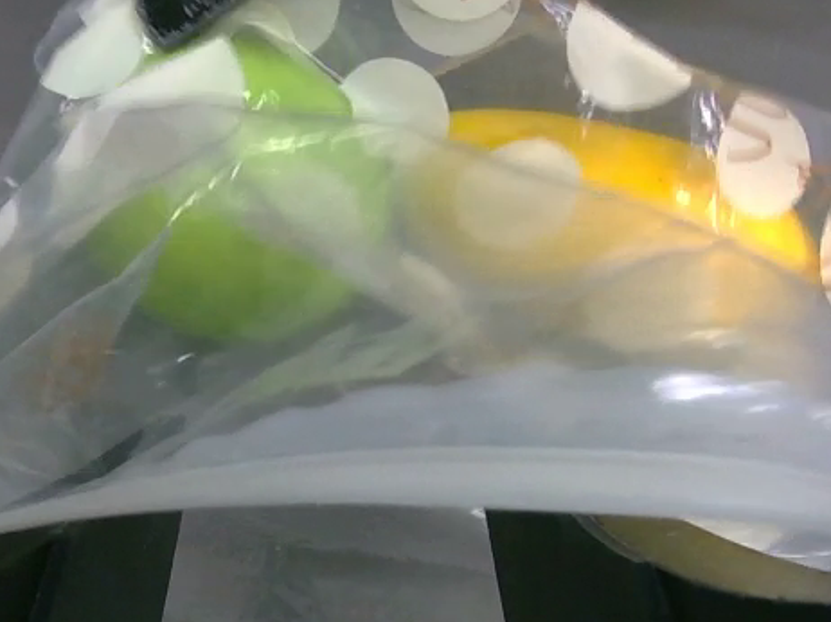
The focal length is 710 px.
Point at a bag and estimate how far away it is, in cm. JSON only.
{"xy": [418, 241], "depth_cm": 18.3}
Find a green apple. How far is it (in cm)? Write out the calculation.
Location: (238, 277)
Edge pixels: (188, 332), (316, 67)
Span in pixels = sqrt((316 - 188)**2 + (332 - 67)**2) = 294 px
Actual span ~ 7.3 cm
Distance = focal length * actual span / span in pixels = 710 * 7.3 / 294 = 17.6 cm
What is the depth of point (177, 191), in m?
0.166
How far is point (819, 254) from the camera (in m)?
0.214
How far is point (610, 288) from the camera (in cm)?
19.5
